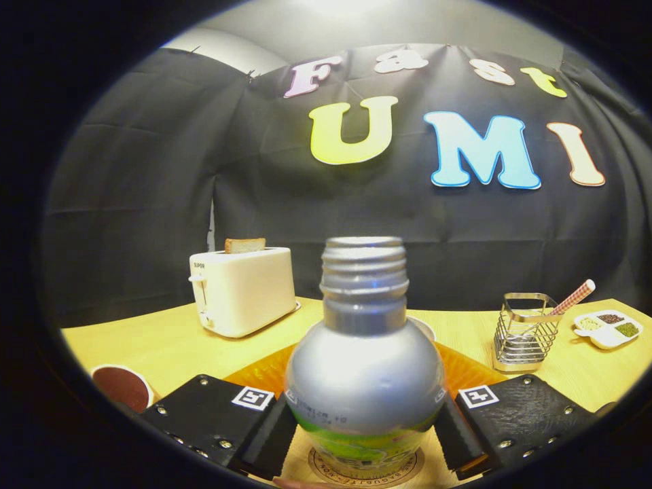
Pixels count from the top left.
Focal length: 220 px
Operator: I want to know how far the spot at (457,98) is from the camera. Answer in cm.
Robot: 47.7
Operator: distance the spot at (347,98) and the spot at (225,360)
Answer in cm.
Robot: 93.0
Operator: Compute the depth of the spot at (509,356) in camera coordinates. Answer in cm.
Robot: 16.7
